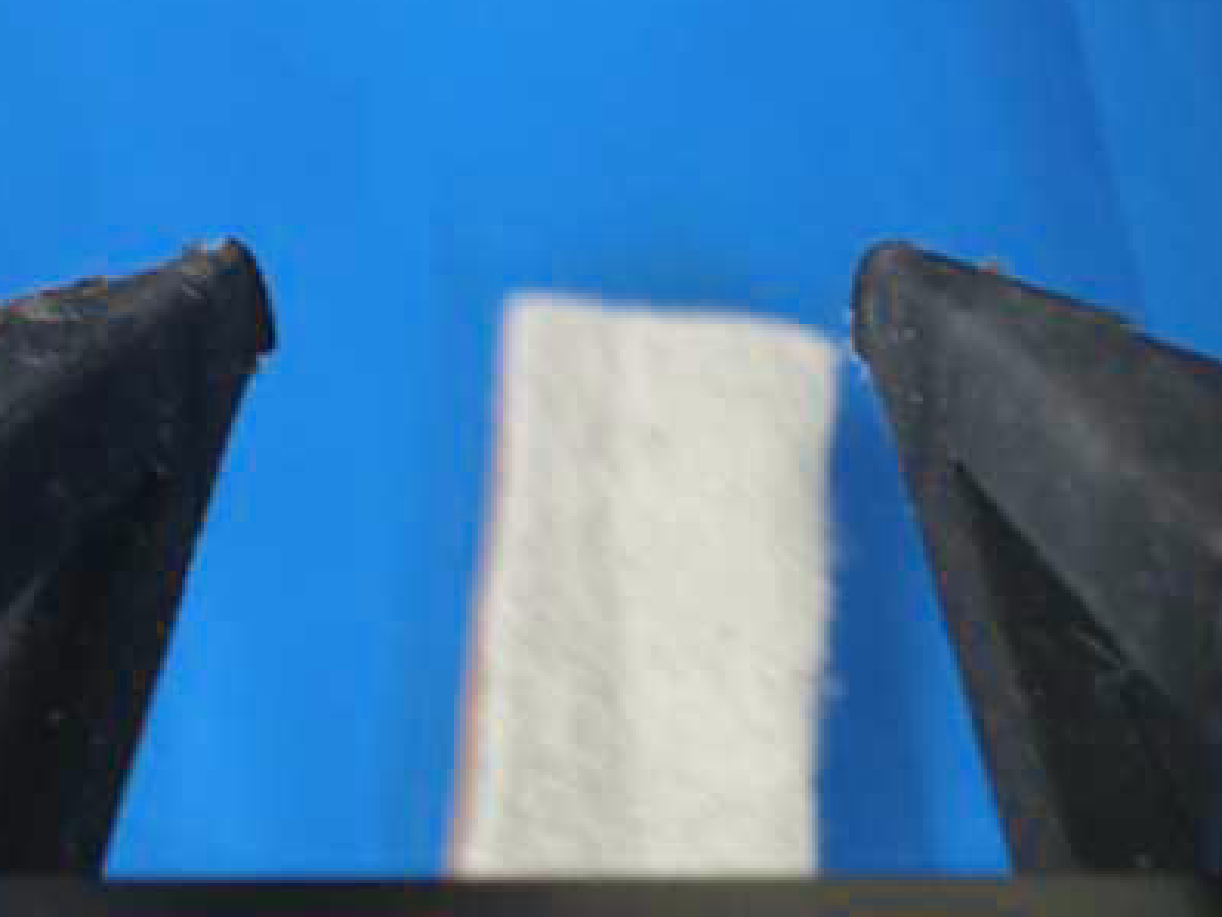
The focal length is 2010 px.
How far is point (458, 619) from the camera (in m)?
0.343
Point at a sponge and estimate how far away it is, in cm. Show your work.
Position in the image: (649, 582)
Opposite edges: (482, 583), (830, 604)
Size in pixels = √((830 − 482)² + (604 − 583)²) = 349 px
True size ≈ 5.6 cm
Depth = focal length × true size / size in pixels = 2010 × 5.6 / 349 = 32.3 cm
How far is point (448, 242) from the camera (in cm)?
37.3
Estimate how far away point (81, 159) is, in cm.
37.5
